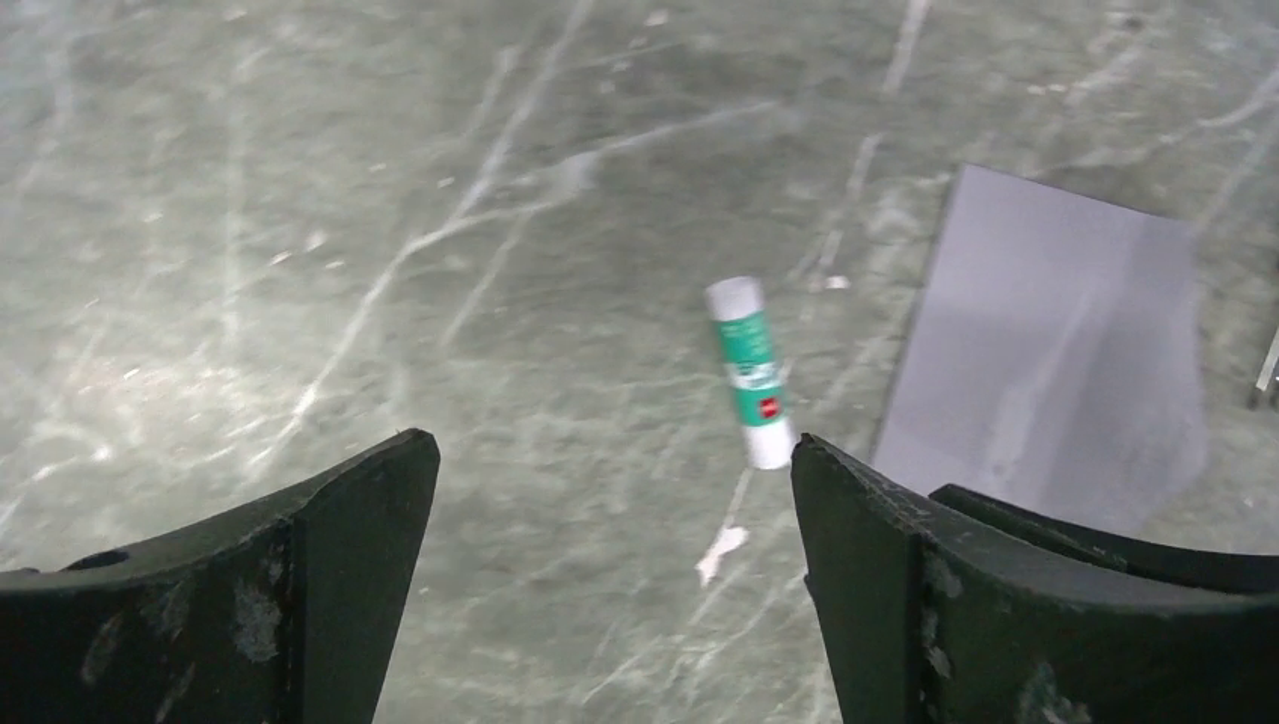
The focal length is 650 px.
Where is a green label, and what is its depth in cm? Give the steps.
Pixel: (744, 332)
Endpoints: (729, 377), (777, 364)
Size in pixels = √((777 - 729)² + (377 - 364)²) = 50 px
True size ≈ 2.0 cm
Distance = focal length × true size / size in pixels = 650 × 2.0 / 50 = 26.0 cm
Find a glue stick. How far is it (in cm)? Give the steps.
Pixel: (735, 294)
Endpoints: (729, 379), (780, 366)
Size in pixels = √((780 - 729)² + (379 - 366)²) = 53 px
True size ≈ 2.2 cm
Distance = focal length × true size / size in pixels = 650 × 2.2 / 53 = 27.0 cm
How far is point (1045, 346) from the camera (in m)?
0.321
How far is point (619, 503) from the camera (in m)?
0.284
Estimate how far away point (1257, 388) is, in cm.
37.1
